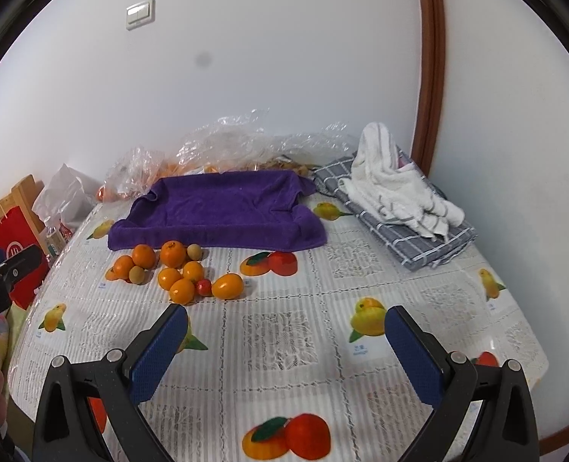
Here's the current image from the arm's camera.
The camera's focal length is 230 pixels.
real distance the spot at (282, 192) to the spot at (165, 208):
255 mm.
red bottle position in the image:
No red bottle in this image.
viewer distance to the spot at (458, 282):
290 mm.
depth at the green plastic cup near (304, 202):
Green plastic cup not found.
the purple towel near (221, 213) distance to camera:
440 mm.
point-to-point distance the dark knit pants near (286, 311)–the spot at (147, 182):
Not in this picture.
